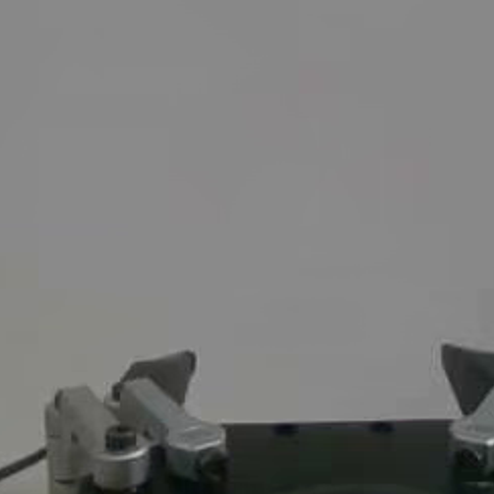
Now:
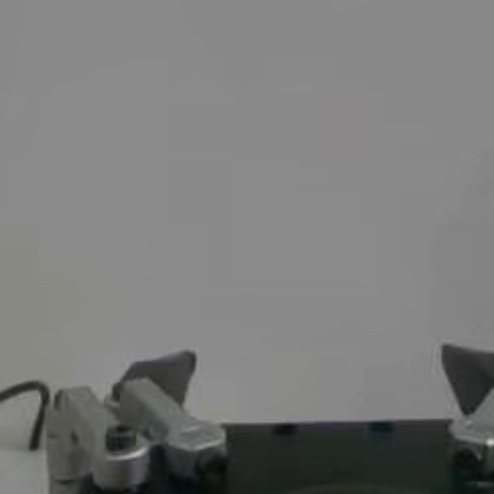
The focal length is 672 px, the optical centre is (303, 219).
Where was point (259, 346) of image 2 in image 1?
[303, 403]
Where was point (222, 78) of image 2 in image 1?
[268, 123]
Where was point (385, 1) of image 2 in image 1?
[438, 43]
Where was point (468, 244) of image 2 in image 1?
out of view
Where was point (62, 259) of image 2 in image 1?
[103, 308]
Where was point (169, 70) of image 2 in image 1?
[214, 115]
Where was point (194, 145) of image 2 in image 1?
[238, 192]
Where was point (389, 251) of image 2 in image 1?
[441, 304]
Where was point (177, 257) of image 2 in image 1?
[220, 308]
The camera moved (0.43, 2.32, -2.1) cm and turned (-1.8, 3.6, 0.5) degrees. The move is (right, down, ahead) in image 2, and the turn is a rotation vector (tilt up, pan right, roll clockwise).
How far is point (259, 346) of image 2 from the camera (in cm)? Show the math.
In image 1: (303, 403)
Lens distortion: small
Corrected for the turn = (303, 403) rotated by (1.8, -3.6, -0.5) degrees = (262, 381)
Disparity in y = 381 - 346 = 35 px
Pixels from centre = 381 - 219 = 162 px
Depth = (focal length * move down - pixels from centre * move ahead) / disparity = (672 * 2.32 - 162 * (-2.1)) / 35 = (1559.04 - (-340.2)) / 35 = 1899.24 / 35 = 54.3 cm
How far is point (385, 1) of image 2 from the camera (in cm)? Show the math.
In image 1: (438, 43)
Lens distortion: small
Corrected for the turn = (438, 43) rotated by (1.8, -3.6, -0.5) degrees = (394, 21)
Disparity in y = 21 - 1 = 20 px
Pixels from centre = 21 - 219 = -198 px
Depth = (focal length * move down - pixels from centre * move ahead) / disparity = (672 * 2.32 - (-198) * (-2.1)) / 20 = (1559.04 - 415.8) / 20 = 1143.24 / 20 = 57.2 cm
